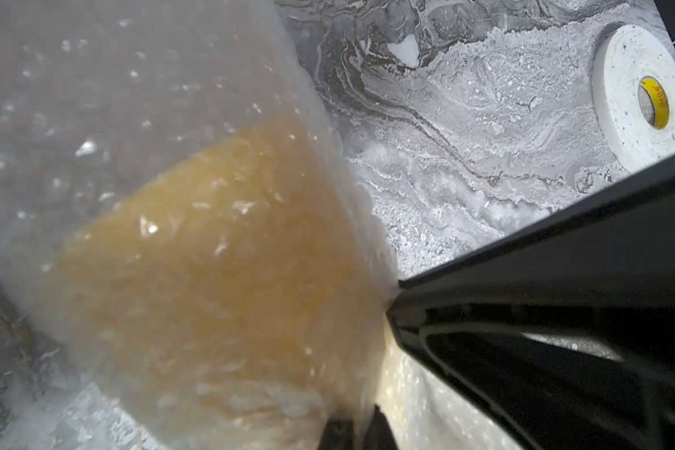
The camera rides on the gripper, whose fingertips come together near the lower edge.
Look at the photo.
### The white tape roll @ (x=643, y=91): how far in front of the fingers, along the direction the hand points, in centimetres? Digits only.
27.1

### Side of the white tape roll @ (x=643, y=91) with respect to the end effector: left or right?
right

